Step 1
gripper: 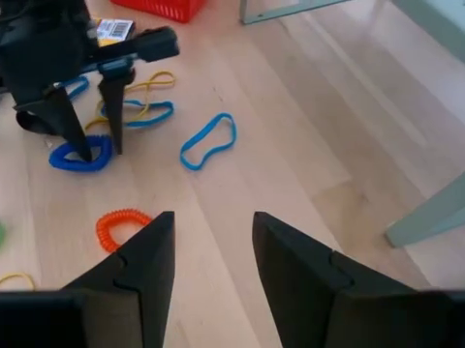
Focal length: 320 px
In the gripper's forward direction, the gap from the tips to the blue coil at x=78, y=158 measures 19 centimetres.
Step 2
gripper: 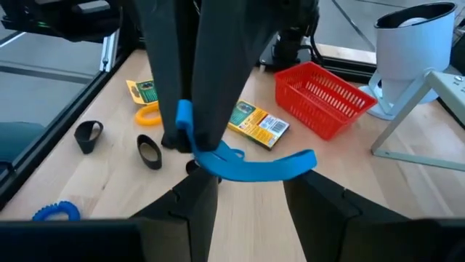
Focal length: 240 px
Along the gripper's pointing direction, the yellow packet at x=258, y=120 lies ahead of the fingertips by 28 centimetres.
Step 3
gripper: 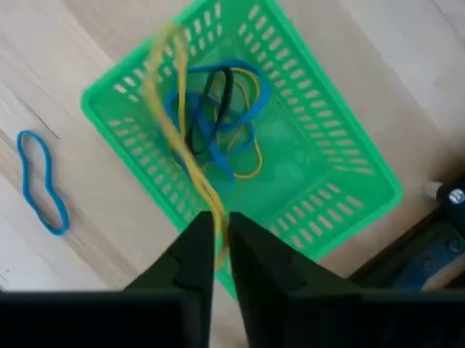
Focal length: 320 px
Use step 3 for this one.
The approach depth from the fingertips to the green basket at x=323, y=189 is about 11 centimetres.
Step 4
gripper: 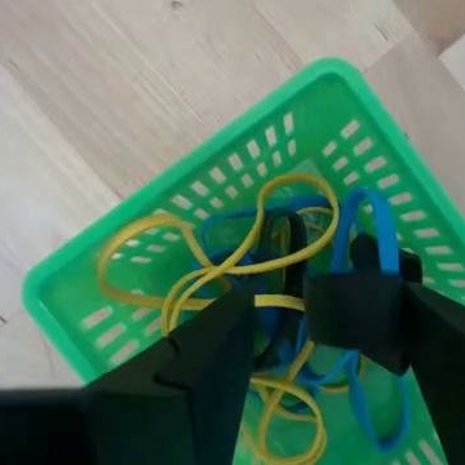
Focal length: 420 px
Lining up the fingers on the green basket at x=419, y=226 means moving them 3 centimetres to the right and 1 centimetre up.
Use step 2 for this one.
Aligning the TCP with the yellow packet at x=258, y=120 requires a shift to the right.
